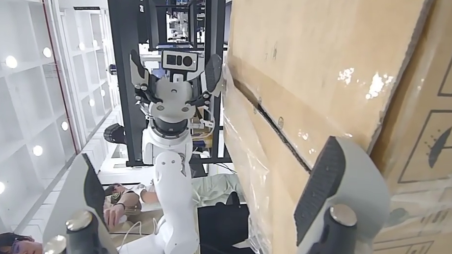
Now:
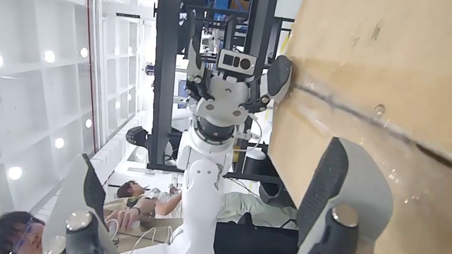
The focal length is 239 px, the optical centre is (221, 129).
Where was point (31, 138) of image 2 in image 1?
[7, 149]
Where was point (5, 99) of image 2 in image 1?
out of view
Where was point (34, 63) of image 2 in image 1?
out of view
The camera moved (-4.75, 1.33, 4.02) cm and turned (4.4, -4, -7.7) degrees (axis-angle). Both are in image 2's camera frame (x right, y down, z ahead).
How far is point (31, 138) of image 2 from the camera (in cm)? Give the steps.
In image 1: (7, 149)
Lens distortion: too large to triangulate
Depth by eye ≈ 397.0 cm
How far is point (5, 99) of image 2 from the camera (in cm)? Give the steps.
In image 1: out of view, so can't triangulate
Depth by eye ≈ 346.7 cm
